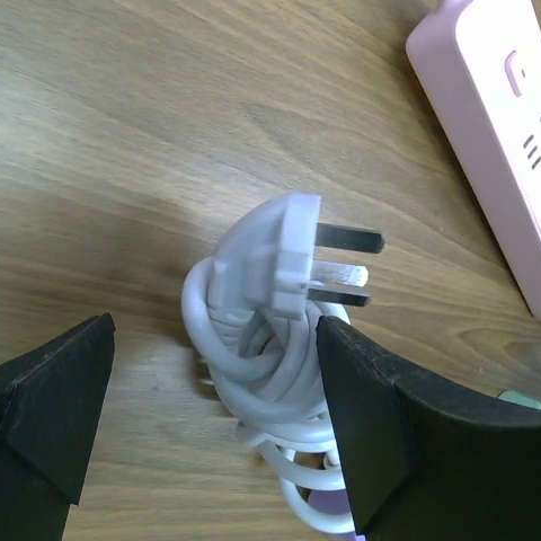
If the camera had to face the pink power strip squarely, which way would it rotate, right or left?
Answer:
right
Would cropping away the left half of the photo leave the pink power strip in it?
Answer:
yes
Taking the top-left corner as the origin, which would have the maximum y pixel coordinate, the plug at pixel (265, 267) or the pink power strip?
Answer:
the plug
